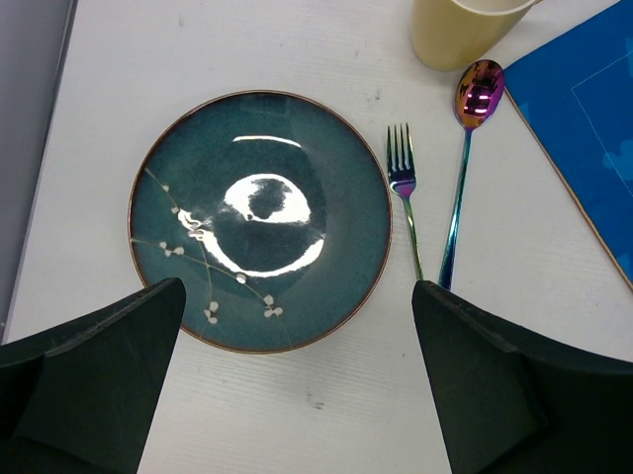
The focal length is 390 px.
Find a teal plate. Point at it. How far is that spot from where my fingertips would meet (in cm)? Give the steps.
Where the fingertips would meet: at (298, 287), depth ≈ 14.9 cm
Teal plate: at (260, 206), depth ≈ 33.3 cm
Ahead = object depth - fingertip depth = 33.3 - 14.9 = 18.4 cm
Right of the fingertips ≈ -3.9 cm
Down from the fingertips ≈ -4.8 cm
Total distance = sqrt(ahead^2 + right^2 + down^2) = sqrt(18.4^2 + (-3.9)^2 + (-4.8)^2) = 19.4 cm
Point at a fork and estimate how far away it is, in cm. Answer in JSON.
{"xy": [401, 170], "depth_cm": 33.4}
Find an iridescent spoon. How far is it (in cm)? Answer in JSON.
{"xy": [482, 83], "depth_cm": 31.5}
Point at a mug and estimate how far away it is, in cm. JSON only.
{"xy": [453, 32], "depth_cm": 27.0}
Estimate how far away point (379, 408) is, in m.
0.329
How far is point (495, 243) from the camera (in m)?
0.332
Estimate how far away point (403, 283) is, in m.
0.333
